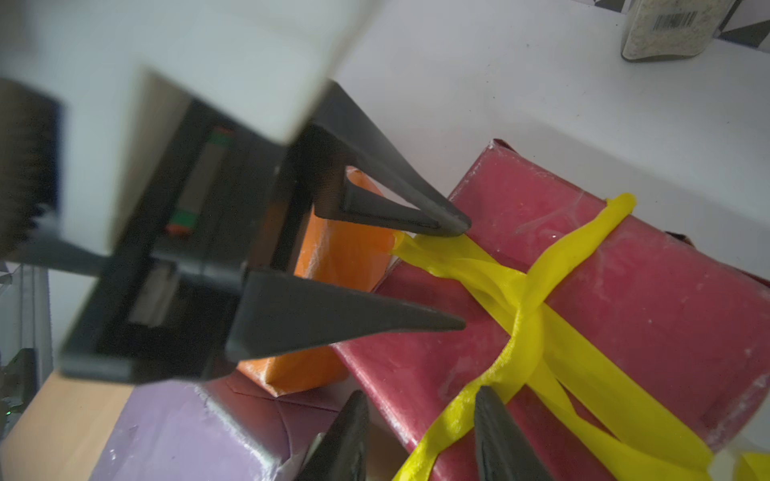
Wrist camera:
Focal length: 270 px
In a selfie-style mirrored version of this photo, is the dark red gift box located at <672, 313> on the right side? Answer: no
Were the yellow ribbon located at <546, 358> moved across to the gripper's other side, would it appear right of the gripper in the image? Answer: no
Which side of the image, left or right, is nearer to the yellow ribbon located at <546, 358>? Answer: right
